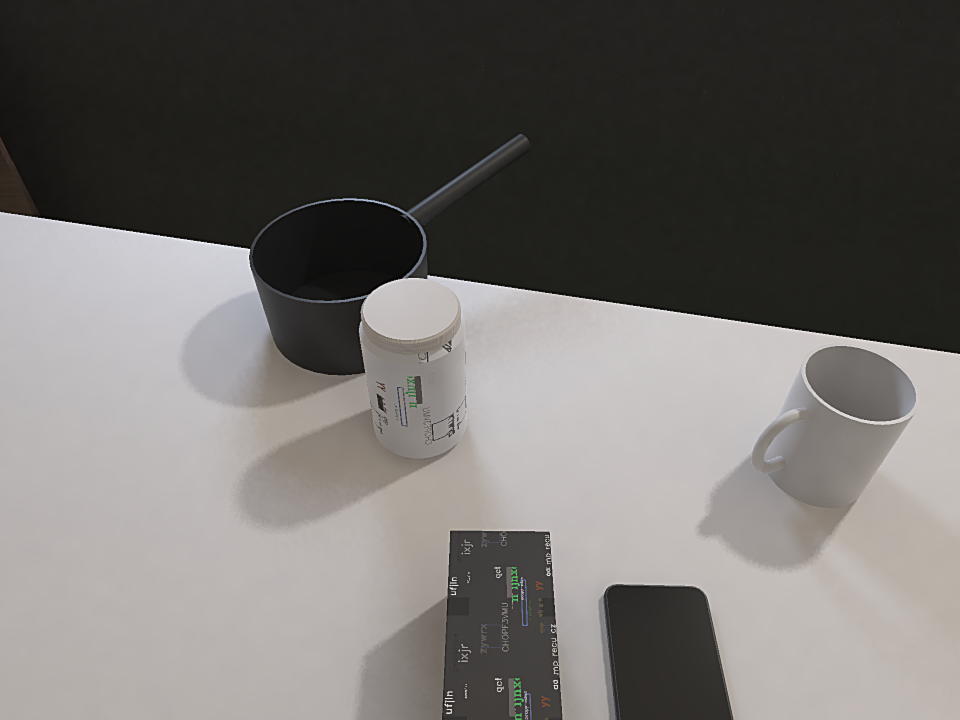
Q: How far is the mug at (832,439) from me, looking through this camera?
Options: 54 cm | 103 cm | 199 cm
A: 54 cm
Q: How much farther away does the spot at (660,187) sit than the pot at (348,264)?
Options: 61 cm | 42 cm | 29 cm | 20 cm
A: 20 cm
Q: Tell me how far into the scene the jar at (415,366) sits, measured from the camera.
Options: 344 cm | 185 cm | 54 cm | 100 cm
A: 54 cm
